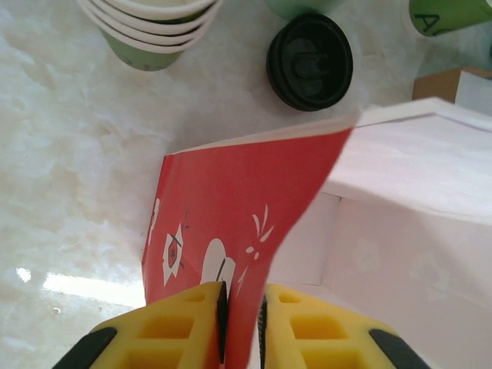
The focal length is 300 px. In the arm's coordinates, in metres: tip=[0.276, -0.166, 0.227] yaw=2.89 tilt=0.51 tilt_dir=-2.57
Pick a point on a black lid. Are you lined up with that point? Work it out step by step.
Black lid: pixel (310, 63)
Going straight down, the gripper lands at: (164, 203)
Gap right in the image: about 0.144 m
Gap up in the image: about 0.141 m
Image right, in the arm's axes = (cos(yaw), sin(yaw)) = (cos(2.89), sin(2.89)) = (-0.969, 0.249)
Image up, in the arm's axes = (-sin(yaw), cos(yaw)) = (-0.249, -0.969)
Move = gap right * image right + gap up * image up = 0.144 * (-0.969, 0.249) + 0.141 * (-0.249, -0.969) = (-0.175, -0.101) m
New position = tip + move = (0.276, -0.166) + (-0.175, -0.101) = (0.101, -0.267) m
Distance to move = sqrt((-0.175)^2 + (-0.101)^2) = 0.202 m
Lined up (within 0.02 m)? 0.202 >= 0.02, so no
